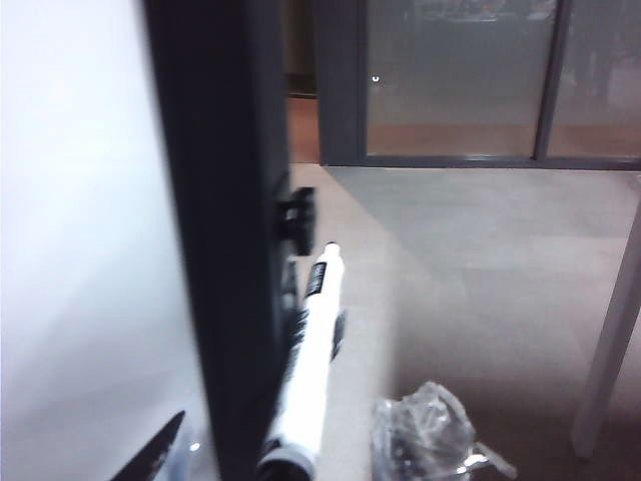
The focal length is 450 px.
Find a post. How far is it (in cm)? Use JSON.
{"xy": [225, 251], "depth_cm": 14.6}
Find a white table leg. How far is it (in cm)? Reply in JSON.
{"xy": [605, 361], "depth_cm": 96.6}
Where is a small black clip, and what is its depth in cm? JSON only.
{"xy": [296, 215], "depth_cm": 14.5}
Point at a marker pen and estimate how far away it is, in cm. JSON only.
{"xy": [313, 352], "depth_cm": 16.1}
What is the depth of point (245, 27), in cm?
11.6
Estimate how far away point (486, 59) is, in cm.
252.6
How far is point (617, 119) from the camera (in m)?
2.626
